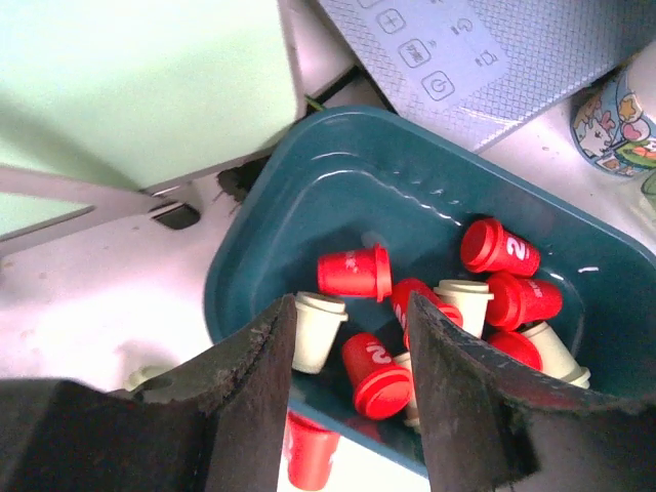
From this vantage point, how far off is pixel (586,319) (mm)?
268 mm

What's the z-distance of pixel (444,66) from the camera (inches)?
9.9 in

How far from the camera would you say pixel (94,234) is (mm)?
261 mm

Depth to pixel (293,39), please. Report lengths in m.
0.191 m

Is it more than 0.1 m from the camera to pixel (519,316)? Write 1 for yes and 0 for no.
1

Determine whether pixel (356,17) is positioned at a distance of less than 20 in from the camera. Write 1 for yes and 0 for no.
1

